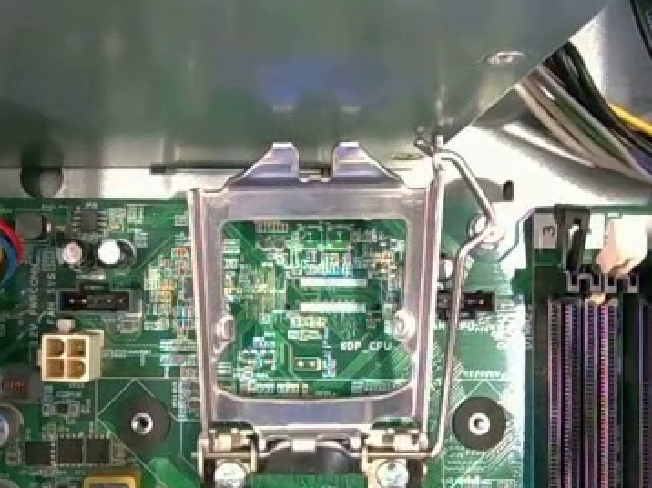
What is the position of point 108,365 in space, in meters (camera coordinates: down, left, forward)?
(0.027, 0.048, 0.155)

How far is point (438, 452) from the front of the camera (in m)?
0.157

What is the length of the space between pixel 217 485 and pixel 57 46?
100 mm

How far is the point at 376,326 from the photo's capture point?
0.529ft

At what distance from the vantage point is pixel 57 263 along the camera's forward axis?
0.506ft

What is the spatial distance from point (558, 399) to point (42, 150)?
0.123 metres

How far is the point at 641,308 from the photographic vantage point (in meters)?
0.162

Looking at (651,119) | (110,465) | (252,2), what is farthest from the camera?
(651,119)

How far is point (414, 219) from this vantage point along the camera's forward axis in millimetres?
140

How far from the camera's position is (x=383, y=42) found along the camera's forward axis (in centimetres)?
9.1

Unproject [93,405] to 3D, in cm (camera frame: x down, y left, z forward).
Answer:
(3.5, 5.1, 15.3)

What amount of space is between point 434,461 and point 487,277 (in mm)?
43

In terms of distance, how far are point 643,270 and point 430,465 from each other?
0.207ft

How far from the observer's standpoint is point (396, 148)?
15.3 cm

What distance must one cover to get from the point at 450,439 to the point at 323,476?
0.098 feet

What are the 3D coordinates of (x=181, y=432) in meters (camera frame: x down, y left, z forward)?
(0.042, 0.032, 0.155)

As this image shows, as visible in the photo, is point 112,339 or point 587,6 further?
point 112,339

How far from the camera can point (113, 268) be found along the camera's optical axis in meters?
0.153

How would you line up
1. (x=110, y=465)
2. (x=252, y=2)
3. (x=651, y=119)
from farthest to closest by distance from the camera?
(x=651, y=119) > (x=110, y=465) > (x=252, y=2)

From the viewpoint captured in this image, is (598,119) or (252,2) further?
(598,119)

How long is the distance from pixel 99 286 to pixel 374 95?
7.6 cm

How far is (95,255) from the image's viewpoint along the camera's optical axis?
6.07 inches

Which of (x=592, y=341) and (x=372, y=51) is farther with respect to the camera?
(x=592, y=341)
